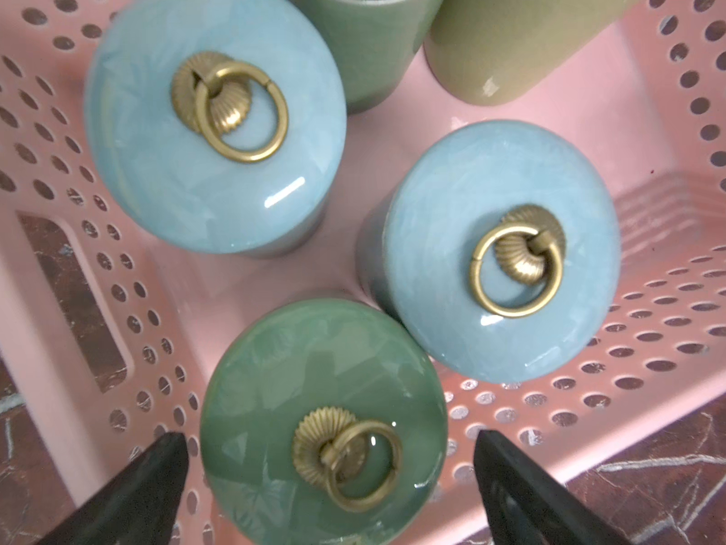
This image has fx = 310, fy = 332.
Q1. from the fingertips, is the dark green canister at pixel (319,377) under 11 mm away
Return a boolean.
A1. false

